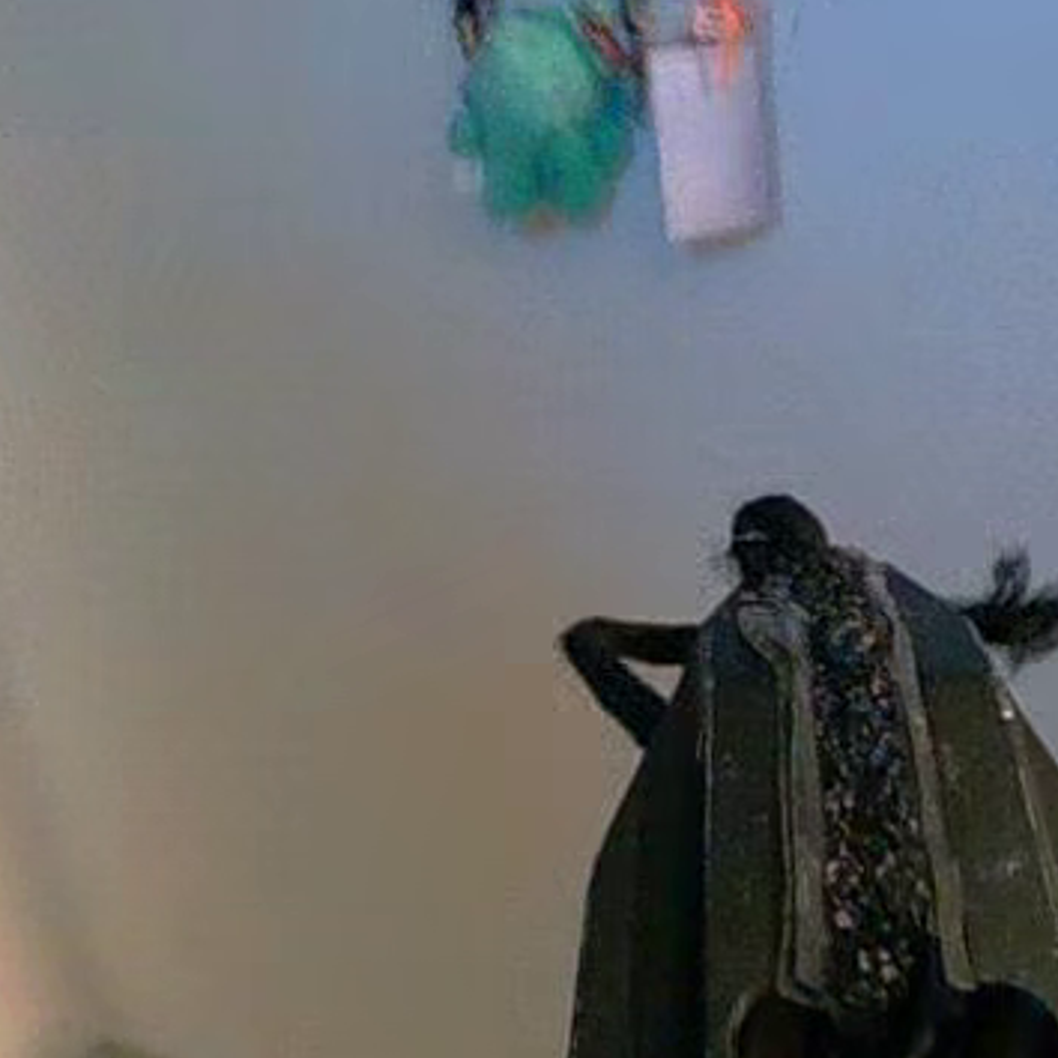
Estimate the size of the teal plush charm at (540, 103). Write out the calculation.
Physical size ≈ 8.7 cm
Edge pixels: (540, 10), (540, 219)
Size in pixels = 219 − 10 = 209 px
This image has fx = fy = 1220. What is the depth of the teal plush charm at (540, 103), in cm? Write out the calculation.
Distance from the camera = focal length × physical size / size in pixels = 1220 × 8.7 / 209 = 50.8 cm
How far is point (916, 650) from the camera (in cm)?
9.0
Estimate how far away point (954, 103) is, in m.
0.470
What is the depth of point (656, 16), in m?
0.499
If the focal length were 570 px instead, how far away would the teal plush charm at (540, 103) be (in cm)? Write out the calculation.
Distance from the camera = focal length × physical size / size in pixels = 570 × 8.7 / 209 = 23.7 cm
